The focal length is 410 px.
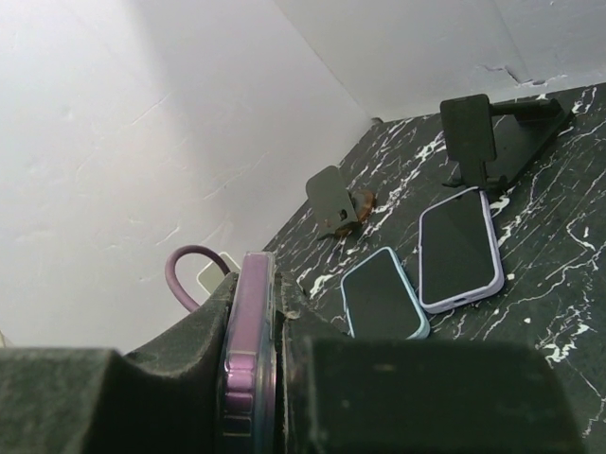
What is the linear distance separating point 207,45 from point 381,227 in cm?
48.7

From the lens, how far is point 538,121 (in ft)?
1.544

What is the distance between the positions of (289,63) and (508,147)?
19.55 inches

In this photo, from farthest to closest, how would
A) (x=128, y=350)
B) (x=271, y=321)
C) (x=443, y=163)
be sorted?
(x=128, y=350)
(x=443, y=163)
(x=271, y=321)

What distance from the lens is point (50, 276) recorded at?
70.1 cm

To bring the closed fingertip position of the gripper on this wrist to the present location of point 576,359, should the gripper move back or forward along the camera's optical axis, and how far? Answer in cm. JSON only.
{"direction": "forward", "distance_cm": 12.6}

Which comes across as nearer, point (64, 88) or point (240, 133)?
point (64, 88)

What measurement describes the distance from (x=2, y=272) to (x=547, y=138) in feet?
2.702

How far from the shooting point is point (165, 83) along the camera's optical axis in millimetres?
739

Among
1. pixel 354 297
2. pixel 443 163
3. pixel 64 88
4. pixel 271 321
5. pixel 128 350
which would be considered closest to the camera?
pixel 271 321

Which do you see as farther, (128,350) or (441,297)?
(128,350)

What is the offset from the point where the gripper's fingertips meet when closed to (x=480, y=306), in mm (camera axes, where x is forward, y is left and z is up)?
(208, -167, -49)

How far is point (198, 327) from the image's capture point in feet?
0.294

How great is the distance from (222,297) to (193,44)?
753 millimetres

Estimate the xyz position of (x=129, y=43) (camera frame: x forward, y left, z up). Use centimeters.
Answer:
(70.7, 30.7, 32.5)

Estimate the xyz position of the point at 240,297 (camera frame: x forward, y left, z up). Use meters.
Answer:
(0.109, 0.017, -0.019)

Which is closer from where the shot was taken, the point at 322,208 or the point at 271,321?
the point at 271,321

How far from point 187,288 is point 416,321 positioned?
541 mm

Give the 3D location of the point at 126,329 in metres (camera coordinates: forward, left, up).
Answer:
(0.763, 0.339, -0.197)

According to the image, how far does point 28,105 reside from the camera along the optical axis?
65.9 centimetres

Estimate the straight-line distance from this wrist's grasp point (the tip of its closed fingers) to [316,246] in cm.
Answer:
49.9

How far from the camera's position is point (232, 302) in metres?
0.108

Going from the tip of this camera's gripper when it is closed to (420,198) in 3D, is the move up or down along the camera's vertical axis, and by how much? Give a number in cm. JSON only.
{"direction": "up", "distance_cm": 5.6}

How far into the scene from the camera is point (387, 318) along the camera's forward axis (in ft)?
1.324

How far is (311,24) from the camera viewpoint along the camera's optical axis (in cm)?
78.1

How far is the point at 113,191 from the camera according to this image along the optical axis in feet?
2.381

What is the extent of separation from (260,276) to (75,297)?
736 millimetres
